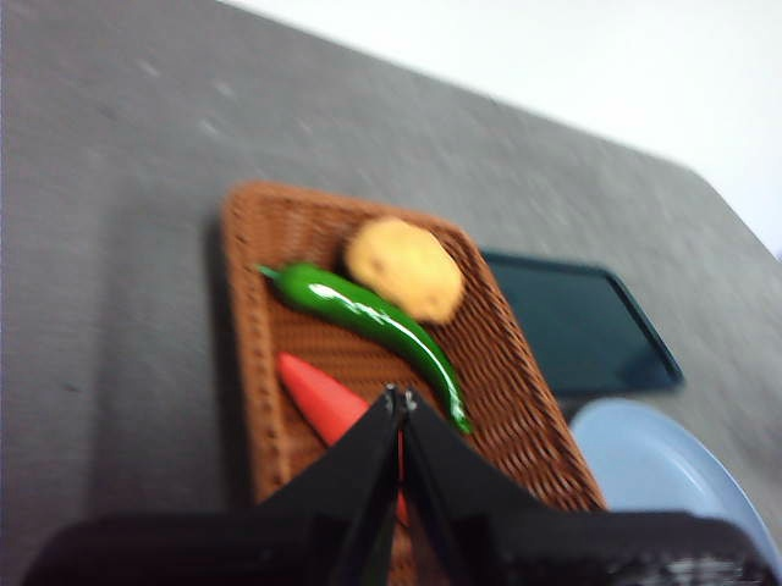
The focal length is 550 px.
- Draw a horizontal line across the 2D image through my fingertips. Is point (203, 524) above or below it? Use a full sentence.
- Point (203, 524) appears below the fingertips in the 2D image.
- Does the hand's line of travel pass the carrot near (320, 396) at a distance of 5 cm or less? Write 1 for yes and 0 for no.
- 0
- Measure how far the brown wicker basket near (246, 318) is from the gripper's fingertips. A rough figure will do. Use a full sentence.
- The straight-line distance between the gripper tips and the brown wicker basket near (246, 318) is 17 cm.
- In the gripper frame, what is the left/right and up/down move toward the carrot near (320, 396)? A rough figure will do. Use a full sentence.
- In the gripper's own frame, pointing the fingers straight at the carrot near (320, 396) calls for a shift of 4 cm left and 9 cm down.
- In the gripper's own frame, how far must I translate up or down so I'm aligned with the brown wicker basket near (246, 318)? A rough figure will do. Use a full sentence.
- The up/down offset of the brown wicker basket near (246, 318) from the tool axis, in gripper coordinates, is 4 cm down.
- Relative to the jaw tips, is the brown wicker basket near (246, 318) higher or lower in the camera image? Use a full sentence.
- In the camera image, the brown wicker basket near (246, 318) appears higher than the jaw tips.
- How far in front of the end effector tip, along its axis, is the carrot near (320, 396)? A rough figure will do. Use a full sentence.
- Along where the gripper points, the separation between its tips and the carrot near (320, 396) is 15 cm.
